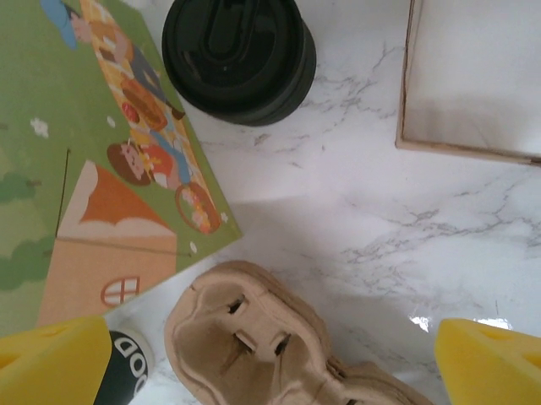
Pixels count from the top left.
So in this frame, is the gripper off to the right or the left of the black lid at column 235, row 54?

right

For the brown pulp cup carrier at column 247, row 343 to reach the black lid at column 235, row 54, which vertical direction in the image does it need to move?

up

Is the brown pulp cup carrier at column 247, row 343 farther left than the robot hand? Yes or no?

yes

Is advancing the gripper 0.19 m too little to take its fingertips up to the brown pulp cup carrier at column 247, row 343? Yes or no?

no

